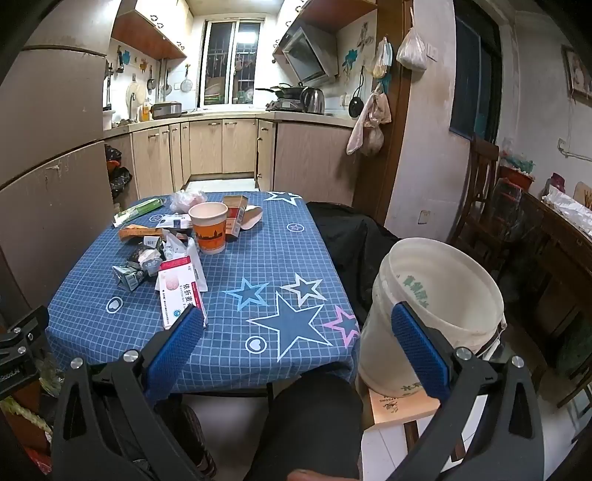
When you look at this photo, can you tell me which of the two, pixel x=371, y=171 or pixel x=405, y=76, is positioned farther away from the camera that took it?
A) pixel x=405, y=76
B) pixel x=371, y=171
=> B) pixel x=371, y=171
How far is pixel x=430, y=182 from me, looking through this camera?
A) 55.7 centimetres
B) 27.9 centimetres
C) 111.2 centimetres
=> C) 111.2 centimetres
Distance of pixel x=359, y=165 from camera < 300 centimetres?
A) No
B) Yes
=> B) Yes
